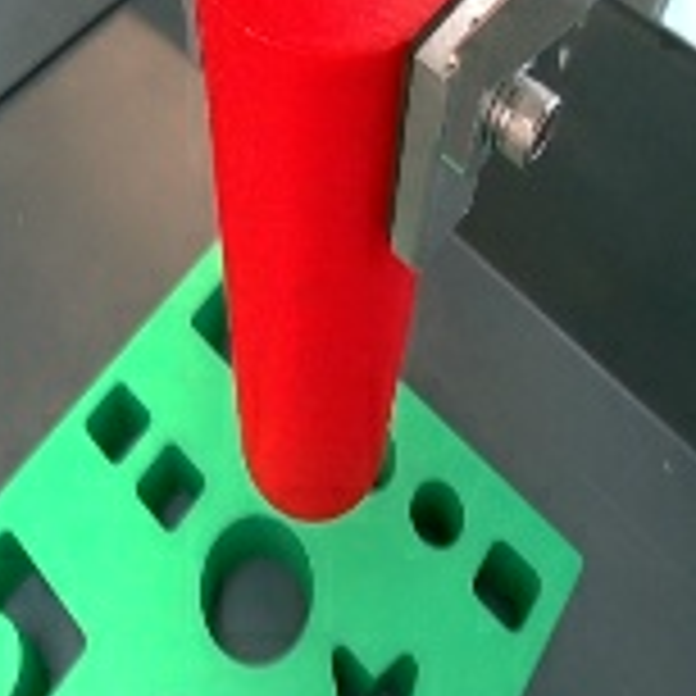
Judge whether the green block seen at (x=43, y=620) lies more than 0.18 m away from the camera. Answer yes or no.
yes
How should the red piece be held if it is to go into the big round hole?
Upright and centred over the hole
What's the difference between how far the surface at (x=84, y=125) is and how far the surface at (x=643, y=525) is from the camera? In m, please. A rough figure will do. Tell me briefly.
by 0.08 m
Distance between the surface at (x=316, y=598) and the green block seen at (x=43, y=620) please
In m, please. A rough figure will do. Tell me briefly.
About 0.15 m, straight-line.
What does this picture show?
A red cylinder is held against a metal gripper part above a green board with holes of various shapes, on a dark grey surface.
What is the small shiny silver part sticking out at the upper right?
a metal screw or bolt
